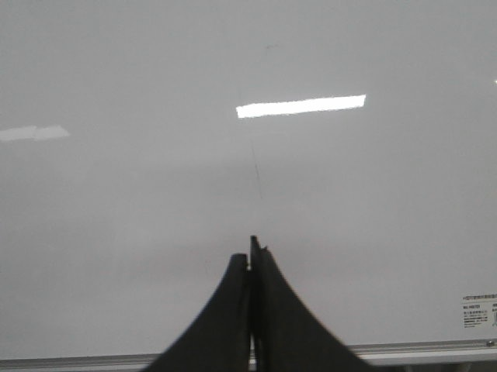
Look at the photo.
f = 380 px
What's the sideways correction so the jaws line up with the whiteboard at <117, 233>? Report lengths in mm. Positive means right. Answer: -110
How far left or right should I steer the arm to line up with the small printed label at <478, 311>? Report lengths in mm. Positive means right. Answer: 180
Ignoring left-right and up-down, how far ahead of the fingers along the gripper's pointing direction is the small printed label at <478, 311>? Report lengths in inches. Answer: 6.0
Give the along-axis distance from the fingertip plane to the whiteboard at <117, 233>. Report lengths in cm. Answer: 18.2
